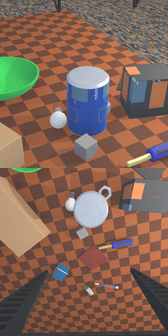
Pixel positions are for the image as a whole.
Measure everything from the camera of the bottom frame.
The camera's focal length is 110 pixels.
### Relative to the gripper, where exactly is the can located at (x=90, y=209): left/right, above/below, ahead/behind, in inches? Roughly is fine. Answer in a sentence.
To touch the can located at (x=90, y=209), the robot must shift its gripper 0 inches right, 3 inches up and 5 inches forward.

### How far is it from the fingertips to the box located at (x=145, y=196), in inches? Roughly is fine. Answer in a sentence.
The distance separating the box located at (x=145, y=196) from the fingertips is 9 inches.

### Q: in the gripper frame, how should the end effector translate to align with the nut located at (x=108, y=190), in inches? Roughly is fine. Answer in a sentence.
To line the gripper up with the nut located at (x=108, y=190), it should move 2 inches right and 4 inches up.

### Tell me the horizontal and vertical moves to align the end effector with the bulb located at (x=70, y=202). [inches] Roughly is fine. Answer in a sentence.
Lining the jaws up with the bulb located at (x=70, y=202) requires a translation of 2 inches left and 3 inches up.

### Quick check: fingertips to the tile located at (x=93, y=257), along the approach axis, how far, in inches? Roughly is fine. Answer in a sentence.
Depth-wise, along the approach, the tile located at (x=93, y=257) lies in front of the fingers by 9 inches.

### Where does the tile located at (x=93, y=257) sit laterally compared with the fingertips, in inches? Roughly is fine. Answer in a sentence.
Compared with the fingertips, the tile located at (x=93, y=257) sits off to the side by 1 inch right.

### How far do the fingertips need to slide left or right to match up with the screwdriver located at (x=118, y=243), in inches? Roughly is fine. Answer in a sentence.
To line the gripper up with the screwdriver located at (x=118, y=243), it needs to move 4 inches right.

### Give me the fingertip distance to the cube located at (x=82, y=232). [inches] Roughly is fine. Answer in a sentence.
The Euclidean distance from the gripper fingertips to the cube located at (x=82, y=232) is 9 inches.

